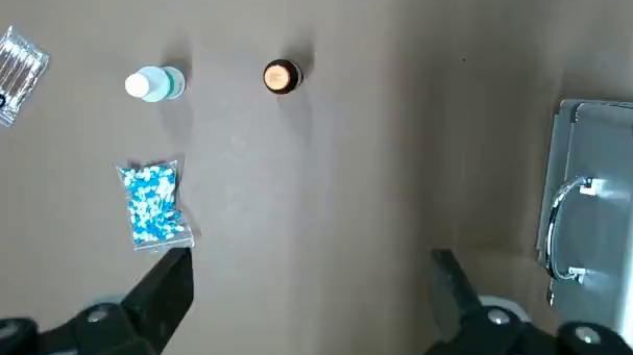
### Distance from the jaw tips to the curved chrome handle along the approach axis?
approximately 9.8in

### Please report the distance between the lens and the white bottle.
approximately 19.7in

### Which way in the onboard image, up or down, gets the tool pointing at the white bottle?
up

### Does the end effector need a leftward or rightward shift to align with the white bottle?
left

